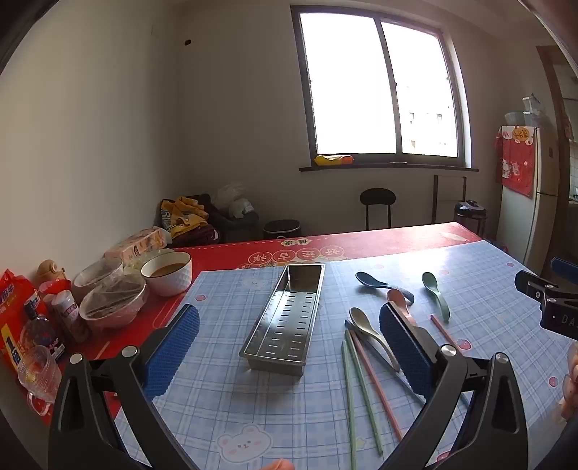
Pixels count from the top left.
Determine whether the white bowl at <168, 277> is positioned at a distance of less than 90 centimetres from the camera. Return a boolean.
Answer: True
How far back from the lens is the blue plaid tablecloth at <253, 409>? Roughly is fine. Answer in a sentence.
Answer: The camera is separated from the blue plaid tablecloth at <253, 409> by 23 centimetres.
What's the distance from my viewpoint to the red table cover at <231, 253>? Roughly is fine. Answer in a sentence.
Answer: The red table cover at <231, 253> sits 73 centimetres from the camera.
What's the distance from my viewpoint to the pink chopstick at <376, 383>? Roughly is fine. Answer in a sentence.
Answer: Seen from the camera, the pink chopstick at <376, 383> lies at a depth of 24 centimetres.
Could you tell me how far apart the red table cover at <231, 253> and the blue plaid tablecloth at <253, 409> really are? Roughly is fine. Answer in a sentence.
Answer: The distance from the red table cover at <231, 253> to the blue plaid tablecloth at <253, 409> is 54 centimetres.
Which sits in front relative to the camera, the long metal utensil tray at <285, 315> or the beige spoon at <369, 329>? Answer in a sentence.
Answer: Looking at the long metal utensil tray at <285, 315> and the beige spoon at <369, 329>, the camera sits closer to the beige spoon.
